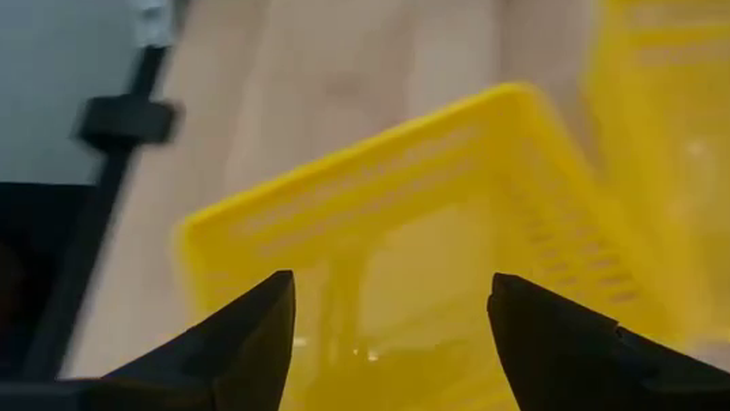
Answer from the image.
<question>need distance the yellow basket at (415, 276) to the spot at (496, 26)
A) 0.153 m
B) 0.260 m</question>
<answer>A) 0.153 m</answer>
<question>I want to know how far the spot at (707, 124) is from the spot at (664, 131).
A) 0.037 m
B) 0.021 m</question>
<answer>B) 0.021 m</answer>
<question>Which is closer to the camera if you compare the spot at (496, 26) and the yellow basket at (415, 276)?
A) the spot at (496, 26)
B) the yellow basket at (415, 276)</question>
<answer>B) the yellow basket at (415, 276)</answer>
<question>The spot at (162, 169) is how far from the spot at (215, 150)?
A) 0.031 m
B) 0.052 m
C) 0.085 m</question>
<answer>A) 0.031 m</answer>
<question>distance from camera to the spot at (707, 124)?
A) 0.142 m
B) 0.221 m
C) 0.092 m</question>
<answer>B) 0.221 m</answer>
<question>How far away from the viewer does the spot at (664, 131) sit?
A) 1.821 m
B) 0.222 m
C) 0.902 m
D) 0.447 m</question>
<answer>B) 0.222 m</answer>
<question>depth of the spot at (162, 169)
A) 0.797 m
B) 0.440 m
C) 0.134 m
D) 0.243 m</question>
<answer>D) 0.243 m</answer>
